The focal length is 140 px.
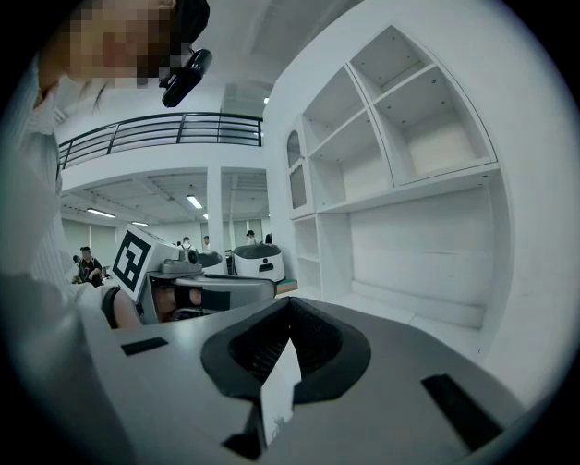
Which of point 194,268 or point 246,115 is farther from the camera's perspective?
point 246,115

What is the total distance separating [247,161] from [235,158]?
0.200m

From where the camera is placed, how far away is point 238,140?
218.5 centimetres

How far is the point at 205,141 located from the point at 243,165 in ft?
2.735

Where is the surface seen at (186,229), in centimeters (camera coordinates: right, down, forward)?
(-320.0, -9.0, 373.5)

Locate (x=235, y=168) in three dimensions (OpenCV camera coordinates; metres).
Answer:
(-0.881, -1.038, 2.080)

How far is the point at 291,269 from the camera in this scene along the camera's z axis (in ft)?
5.060

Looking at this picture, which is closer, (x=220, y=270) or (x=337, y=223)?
(x=337, y=223)

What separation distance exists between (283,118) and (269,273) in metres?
1.849

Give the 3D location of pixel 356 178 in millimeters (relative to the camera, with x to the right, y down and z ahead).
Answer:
(366, -299, 703)

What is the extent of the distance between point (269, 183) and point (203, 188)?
1.941 meters

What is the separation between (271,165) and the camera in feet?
6.259

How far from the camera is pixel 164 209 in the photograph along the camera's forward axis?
9.842ft

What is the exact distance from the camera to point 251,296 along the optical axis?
0.130m

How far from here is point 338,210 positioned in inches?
25.74

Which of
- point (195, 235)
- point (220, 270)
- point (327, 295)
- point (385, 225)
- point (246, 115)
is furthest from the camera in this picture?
point (195, 235)

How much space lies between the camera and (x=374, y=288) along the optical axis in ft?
2.061

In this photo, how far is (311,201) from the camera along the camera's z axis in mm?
688

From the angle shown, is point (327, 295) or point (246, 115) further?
point (246, 115)

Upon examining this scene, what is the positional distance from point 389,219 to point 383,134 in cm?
38.2

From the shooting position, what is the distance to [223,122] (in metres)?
2.072

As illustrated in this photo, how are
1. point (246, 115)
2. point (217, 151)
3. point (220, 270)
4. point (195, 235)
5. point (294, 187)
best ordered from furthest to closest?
1. point (195, 235)
2. point (246, 115)
3. point (217, 151)
4. point (220, 270)
5. point (294, 187)

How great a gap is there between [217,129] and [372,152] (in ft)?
8.889
